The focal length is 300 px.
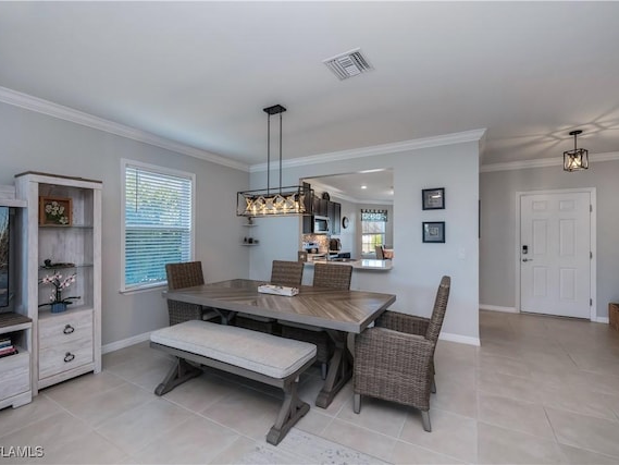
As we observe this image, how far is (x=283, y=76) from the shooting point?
95.5 inches

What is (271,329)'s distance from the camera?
3.21 meters

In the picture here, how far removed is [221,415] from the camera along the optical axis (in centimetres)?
228

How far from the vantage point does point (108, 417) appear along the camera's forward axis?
7.37 ft

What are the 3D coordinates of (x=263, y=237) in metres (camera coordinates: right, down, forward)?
(-0.80, 0.10, 5.33)

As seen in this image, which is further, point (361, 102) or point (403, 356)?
point (361, 102)

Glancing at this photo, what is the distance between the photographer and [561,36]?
1.88 meters

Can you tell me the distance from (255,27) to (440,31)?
115cm

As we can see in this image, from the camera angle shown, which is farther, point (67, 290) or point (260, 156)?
point (260, 156)

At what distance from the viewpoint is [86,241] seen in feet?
10.2

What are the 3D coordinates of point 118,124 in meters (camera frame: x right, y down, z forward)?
(-2.18, -1.23, 3.49)

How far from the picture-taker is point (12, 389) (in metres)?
2.35

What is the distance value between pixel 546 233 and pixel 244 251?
5.19 metres

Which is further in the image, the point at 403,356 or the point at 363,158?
the point at 363,158

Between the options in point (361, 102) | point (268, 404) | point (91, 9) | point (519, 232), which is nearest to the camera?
point (91, 9)

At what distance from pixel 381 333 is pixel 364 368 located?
1.00 ft

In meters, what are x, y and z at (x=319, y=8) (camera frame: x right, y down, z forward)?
(0.06, -1.26, 1.69)

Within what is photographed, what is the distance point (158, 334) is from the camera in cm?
259

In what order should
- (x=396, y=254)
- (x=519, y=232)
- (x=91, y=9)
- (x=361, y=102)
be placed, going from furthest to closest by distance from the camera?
(x=519, y=232) → (x=396, y=254) → (x=361, y=102) → (x=91, y=9)

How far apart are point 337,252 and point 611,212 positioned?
5.43m

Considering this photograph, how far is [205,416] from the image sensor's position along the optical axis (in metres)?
2.27

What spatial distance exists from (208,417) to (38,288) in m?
2.00

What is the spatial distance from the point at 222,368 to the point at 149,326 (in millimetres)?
2243
